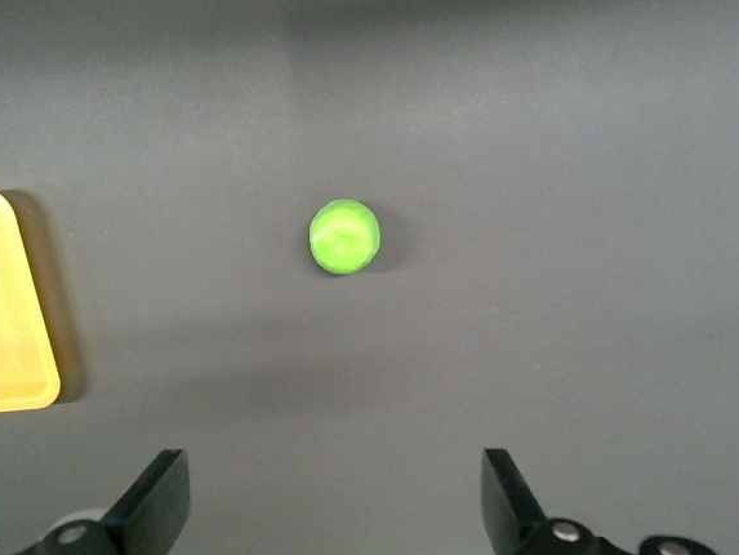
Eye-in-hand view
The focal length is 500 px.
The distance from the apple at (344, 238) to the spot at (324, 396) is 22 cm.
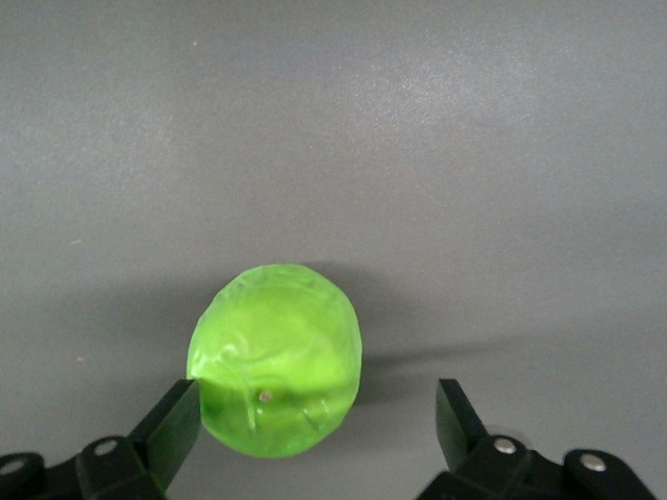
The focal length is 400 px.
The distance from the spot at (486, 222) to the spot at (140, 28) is 19 cm.
